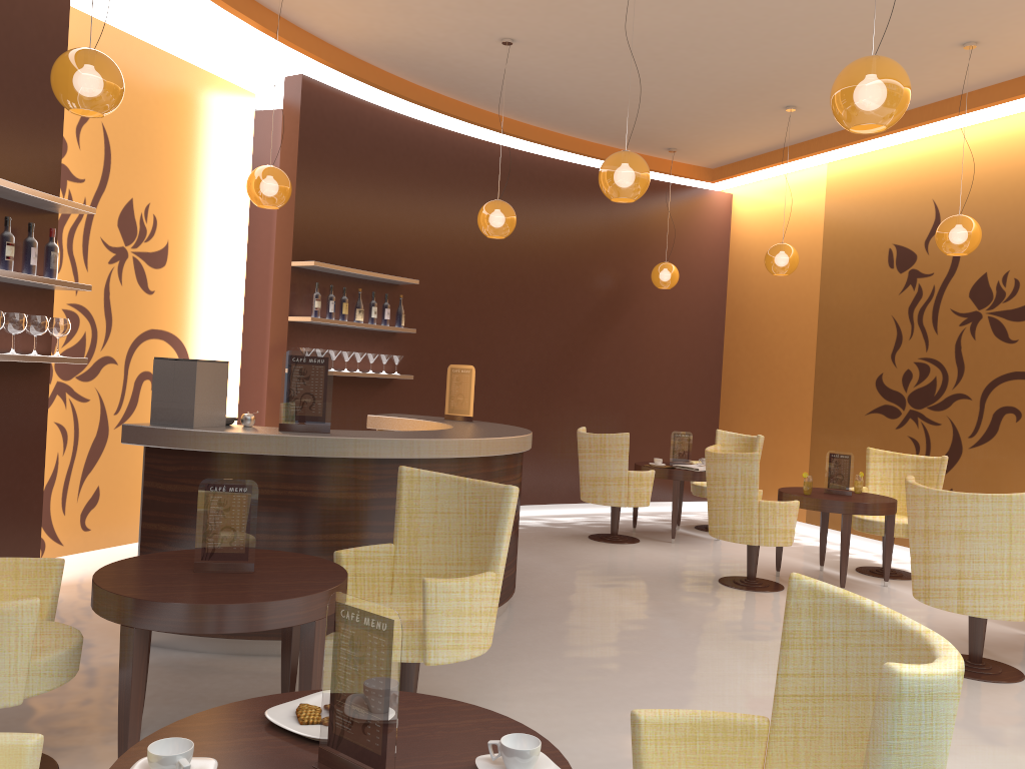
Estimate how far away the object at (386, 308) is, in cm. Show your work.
Opposite edges: (387, 294), (385, 326)
Physical size ≈ 28.6 cm
Size in pixels = sqrt((387 - 385)^2 + (326 - 294)^2) = 32 px
Focal length ≈ 890 px
Depth = focal length * physical size / size in pixels = 890 * 28.6 / 32 = 795.4 cm
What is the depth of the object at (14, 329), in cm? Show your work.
Opposite edges: (14, 312), (14, 354)
Physical size ≈ 22.5 cm
Size in pixels = 354 - 312 = 42 px
Depth = focal length * physical size / size in pixels = 890 * 22.5 / 42 = 476.8 cm
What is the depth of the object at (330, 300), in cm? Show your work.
Opposite edges: (333, 286), (330, 320)
Physical size ≈ 28.4 cm
Size in pixels = sqrt((333 - 330)^2 + (320 - 286)^2) = 34 px
Depth = focal length * physical size / size in pixels = 890 * 28.4 / 34 = 743.4 cm
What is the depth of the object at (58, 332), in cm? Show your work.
Opposite edges: (59, 317), (59, 356)
Physical size ≈ 22.0 cm
Size in pixels = 356 - 317 = 39 px
Depth = focal length * physical size / size in pixels = 890 * 22.0 / 39 = 502.1 cm
